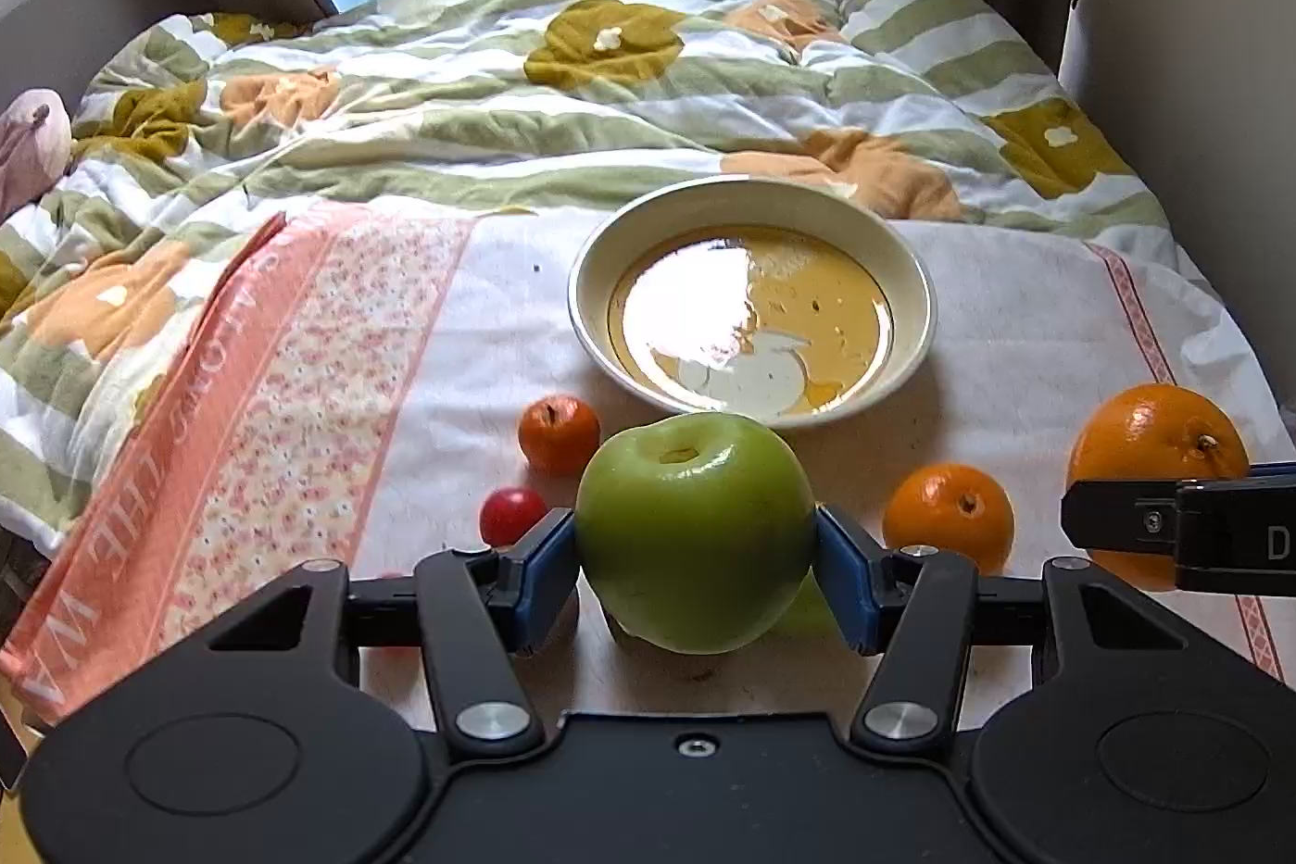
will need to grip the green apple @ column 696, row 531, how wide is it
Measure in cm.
4.8 centimeters

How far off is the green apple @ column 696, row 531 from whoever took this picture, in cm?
12.4 centimeters

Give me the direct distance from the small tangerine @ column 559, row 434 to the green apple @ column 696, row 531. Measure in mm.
202 millimeters

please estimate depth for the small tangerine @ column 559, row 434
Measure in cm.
31.6 centimeters

